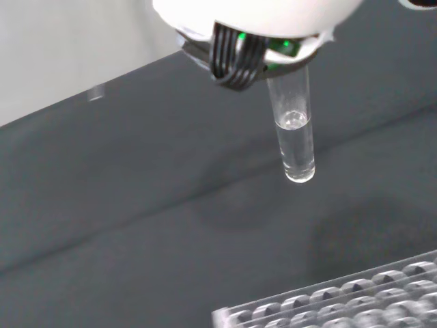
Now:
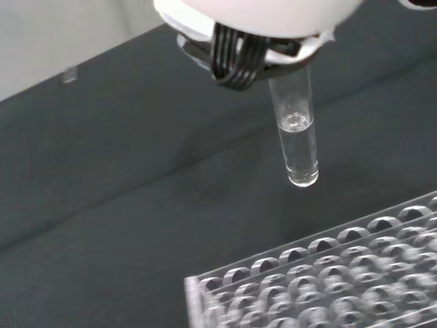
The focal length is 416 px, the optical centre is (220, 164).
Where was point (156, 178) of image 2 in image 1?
[180, 202]
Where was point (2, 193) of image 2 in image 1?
[28, 207]
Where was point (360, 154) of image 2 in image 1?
[390, 192]
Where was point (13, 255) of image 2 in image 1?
[34, 271]
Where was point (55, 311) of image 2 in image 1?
out of view
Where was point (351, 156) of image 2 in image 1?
[380, 193]
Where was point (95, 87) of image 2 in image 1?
[124, 106]
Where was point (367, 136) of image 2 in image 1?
[397, 173]
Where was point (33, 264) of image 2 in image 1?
[53, 281]
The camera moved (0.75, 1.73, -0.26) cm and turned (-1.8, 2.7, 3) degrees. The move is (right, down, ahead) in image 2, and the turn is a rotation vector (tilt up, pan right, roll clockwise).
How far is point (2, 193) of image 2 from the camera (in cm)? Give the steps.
Same point in image 1: (28, 207)
Lens distortion: small
Without the rotation = (28, 207) rotated by (1.8, -2.7, -3) degrees = (7, 205)
Disparity in y = 205 - 193 = 12 px
Pixels from centre = 205 - 164 = 41 px
Depth = (focal length * move down - pixels from centre * move ahead) / disparity = (416 * 1.73 - 41 * (-0.26)) / 12 = (719.68 - (-10.66)) / 12 = 730.34 / 12 = 60.9 cm
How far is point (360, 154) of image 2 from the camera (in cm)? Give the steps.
Same point in image 1: (390, 192)
Lens distortion: small
Without the rotation = (390, 192) rotated by (1.8, -2.7, -3) degrees = (368, 170)
Disparity in y = 170 - 154 = 16 px
Pixels from centre = 170 - 164 = 6 px
Depth = (focal length * move down - pixels from centre * move ahead) / disparity = (416 * 1.73 - 6 * (-0.26)) / 16 = (719.68 - (-1.56)) / 16 = 721.24 / 16 = 45.1 cm
